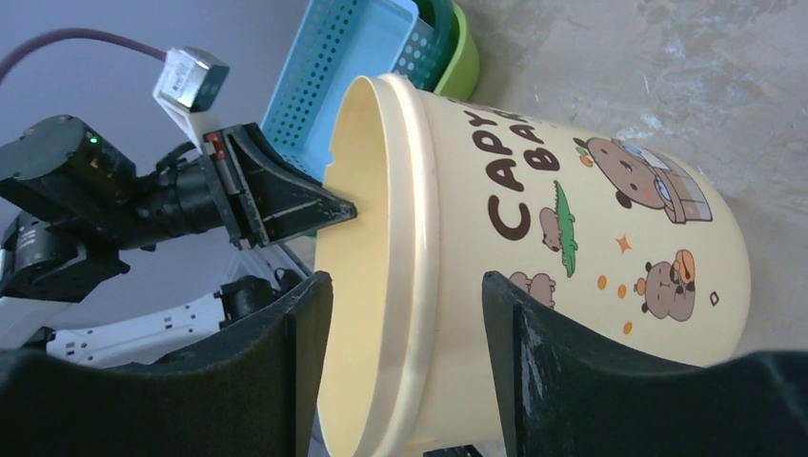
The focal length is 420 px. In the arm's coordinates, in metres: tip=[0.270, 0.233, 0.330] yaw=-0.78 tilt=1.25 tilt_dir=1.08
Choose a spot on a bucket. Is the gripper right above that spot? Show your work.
Bucket: at (489, 189)
Going straight down, the gripper lands at: (426, 280)
Gap right in the picture ≈ 0.013 m
Gap up in the picture ≈ 0.041 m
Picture right, in the arm's axes = (cos(yaw), sin(yaw)) = (cos(-0.78), sin(-0.78)) = (0.711, -0.703)
Picture up, in the arm's axes = (-sin(yaw), cos(yaw)) = (0.703, 0.711)
Move = gap right · picture right + gap up · picture up = 0.013 · (0.711, -0.703) + 0.041 · (0.703, 0.711) = (0.038, 0.020) m
Target = tip + move = (0.270, 0.233) + (0.038, 0.020) = (0.308, 0.253) m
Length of the move = √(0.038² + 0.020²) = 0.043 m
Lined up (within 0.02 m)? 0.043 ≥ 0.02, so no
